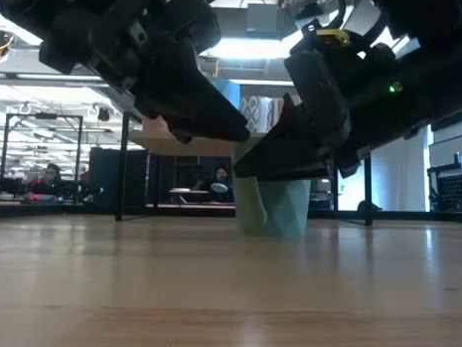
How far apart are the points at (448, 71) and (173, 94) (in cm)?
20.0
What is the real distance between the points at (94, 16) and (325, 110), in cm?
23.4
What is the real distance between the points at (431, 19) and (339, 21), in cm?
6.2
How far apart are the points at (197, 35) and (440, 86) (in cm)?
20.7
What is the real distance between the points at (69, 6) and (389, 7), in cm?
27.3
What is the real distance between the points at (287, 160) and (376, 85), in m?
0.085
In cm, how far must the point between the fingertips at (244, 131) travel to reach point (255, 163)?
2.9
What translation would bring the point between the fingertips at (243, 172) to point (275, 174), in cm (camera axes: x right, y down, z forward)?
2.9, 0.2, 0.4
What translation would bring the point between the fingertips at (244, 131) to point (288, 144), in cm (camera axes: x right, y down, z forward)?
3.4, 1.2, -1.8
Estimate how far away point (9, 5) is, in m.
0.301
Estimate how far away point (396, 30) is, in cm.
23.7
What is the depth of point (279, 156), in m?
0.256
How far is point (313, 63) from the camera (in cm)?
18.9
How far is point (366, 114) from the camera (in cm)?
23.7
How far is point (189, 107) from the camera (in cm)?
25.6
